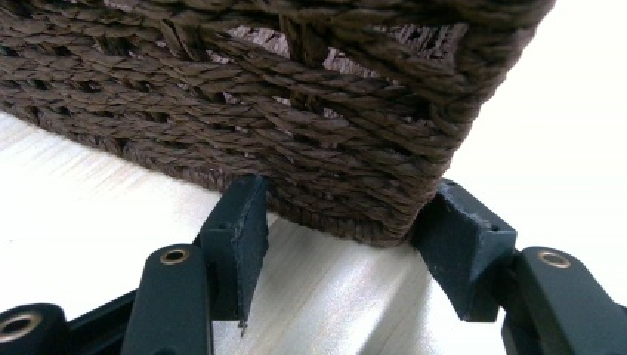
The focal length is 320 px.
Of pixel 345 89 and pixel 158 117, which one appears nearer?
pixel 345 89

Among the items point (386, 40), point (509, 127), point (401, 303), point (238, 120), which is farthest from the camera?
point (509, 127)

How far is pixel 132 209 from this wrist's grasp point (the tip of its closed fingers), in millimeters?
77

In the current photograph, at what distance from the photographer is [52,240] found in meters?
0.11

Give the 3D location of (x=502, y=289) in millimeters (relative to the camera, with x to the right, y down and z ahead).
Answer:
(39, 23, 65)

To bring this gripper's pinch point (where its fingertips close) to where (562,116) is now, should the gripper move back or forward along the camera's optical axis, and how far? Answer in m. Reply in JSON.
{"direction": "forward", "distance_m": 0.026}

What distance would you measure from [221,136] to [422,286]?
0.251 feet

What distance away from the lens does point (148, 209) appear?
0.386 feet

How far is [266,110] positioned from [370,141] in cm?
2.4

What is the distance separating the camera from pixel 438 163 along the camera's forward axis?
0.210 feet

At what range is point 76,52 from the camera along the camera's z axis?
2.99 inches

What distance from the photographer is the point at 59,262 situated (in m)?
0.11

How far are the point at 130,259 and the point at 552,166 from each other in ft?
0.53

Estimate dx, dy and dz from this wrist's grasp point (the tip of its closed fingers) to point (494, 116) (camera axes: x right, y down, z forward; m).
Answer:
(0.070, -0.033, 0.027)

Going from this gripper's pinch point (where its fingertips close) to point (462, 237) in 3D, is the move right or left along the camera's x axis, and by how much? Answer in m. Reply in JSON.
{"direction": "right", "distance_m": 0.022}

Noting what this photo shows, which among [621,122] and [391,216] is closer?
[391,216]

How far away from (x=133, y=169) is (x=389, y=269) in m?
0.10

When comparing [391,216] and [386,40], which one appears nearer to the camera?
[386,40]

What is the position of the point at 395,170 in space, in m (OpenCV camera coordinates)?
(0.018, -0.001, 0.069)

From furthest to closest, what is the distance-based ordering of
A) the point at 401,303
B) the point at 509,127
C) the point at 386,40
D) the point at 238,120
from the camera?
1. the point at 509,127
2. the point at 401,303
3. the point at 238,120
4. the point at 386,40

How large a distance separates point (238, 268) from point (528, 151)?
0.408 ft

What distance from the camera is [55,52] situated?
0.262 feet

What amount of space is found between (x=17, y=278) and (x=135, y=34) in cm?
9.4

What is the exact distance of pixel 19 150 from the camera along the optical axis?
0.432ft

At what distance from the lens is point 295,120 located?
6.9 cm

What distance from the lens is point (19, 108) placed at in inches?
4.46

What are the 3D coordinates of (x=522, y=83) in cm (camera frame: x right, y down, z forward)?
(10.0, -4.4, 15.0)
